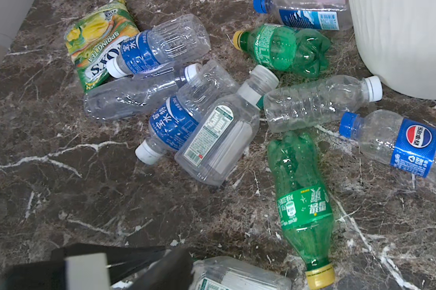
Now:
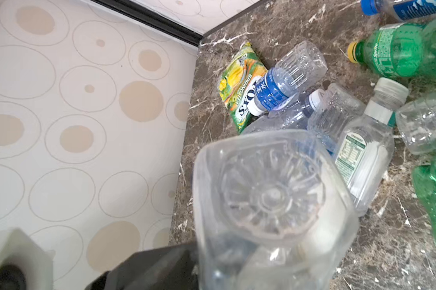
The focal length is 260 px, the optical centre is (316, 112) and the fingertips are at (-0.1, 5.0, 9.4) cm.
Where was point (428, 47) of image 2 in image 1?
[297, 47]
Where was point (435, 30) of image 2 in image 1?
[304, 36]
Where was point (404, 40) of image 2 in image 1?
[281, 38]
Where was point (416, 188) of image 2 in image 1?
[269, 159]
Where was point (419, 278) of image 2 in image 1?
[258, 239]
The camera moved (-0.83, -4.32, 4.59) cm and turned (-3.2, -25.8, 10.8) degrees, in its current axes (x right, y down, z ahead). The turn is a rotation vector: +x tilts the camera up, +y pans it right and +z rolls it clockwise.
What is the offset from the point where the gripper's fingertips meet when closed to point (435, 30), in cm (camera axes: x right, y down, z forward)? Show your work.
In image 1: (304, 36)
Lens distortion: small
With the camera's turn undone = (304, 36) rotated by (3.2, 25.8, -10.8) degrees = (410, 6)
Parallax in x = 410 - 435 = -25 px
Pixels from centre = 410 - 316 = 94 px
Depth = (focal length × move right - pixels from centre × move ahead) / parallax = (260 × (-0.83) - 94 × 4.59) / (-25) = (-215.8 - 431.46) / (-25) = -647.26 / (-25) = 25.9 cm
Right of the camera ≈ 11.8 cm
Down from the camera ≈ -7.7 cm
Offset = (right, down, depth) - fingertips = (11.8, -7.7, 25.9) - (-0.1, 5.0, 9.4) = (11.9, -12.7, 16.5) cm
Between the fingers? no
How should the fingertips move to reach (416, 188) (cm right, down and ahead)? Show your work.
In image 1: (269, 159)
Lens distortion: small
With the camera's turn undone = (269, 159) rotated by (3.2, 25.8, -10.8) degrees = (396, 142)
Parallax in y = 142 - 188 = -46 px
Pixels from centre = 142 - 112 = 30 px
Depth = (focal length × move down - pixels from centre × move ahead) / parallax = (260 × (-4.32) - 30 × 4.59) / (-46) = (-1123.2 - 137.7) / (-46) = -1260.9 / (-46) = 27.4 cm
Right of the camera ≈ 10.4 cm
Down from the camera ≈ 7.4 cm
Offset = (right, down, depth) - fingertips = (10.4, 7.4, 27.4) - (-0.1, 5.0, 9.4) = (10.5, 2.4, 18.0) cm
Between the fingers? no
